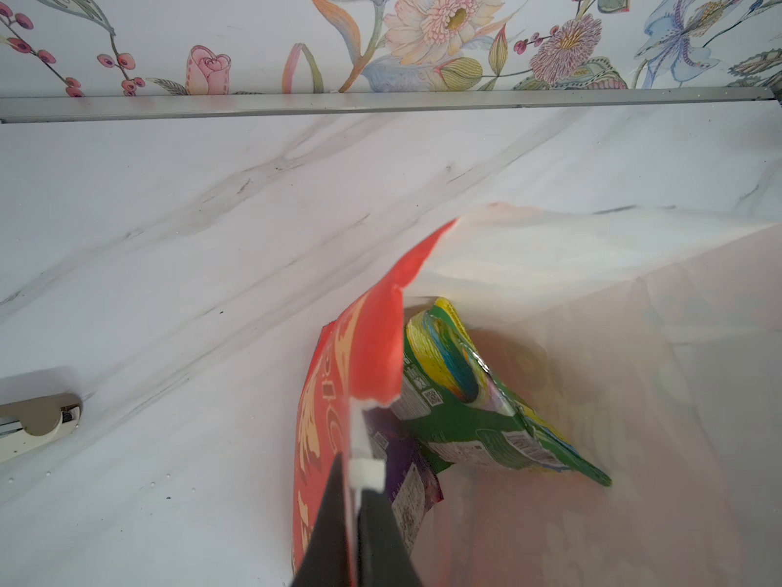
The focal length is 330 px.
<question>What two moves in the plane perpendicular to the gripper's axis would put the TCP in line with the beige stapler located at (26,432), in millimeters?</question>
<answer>244 mm to the left and 112 mm down</answer>
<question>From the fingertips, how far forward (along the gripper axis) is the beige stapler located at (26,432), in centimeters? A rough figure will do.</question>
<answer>11 cm</answer>
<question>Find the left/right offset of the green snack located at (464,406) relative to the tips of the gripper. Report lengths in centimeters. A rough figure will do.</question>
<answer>6 cm to the right</answer>
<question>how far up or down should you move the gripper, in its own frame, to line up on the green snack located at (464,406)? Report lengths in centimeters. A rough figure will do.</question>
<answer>5 cm down</answer>
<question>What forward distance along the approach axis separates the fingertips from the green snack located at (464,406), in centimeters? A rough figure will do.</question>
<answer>7 cm</answer>
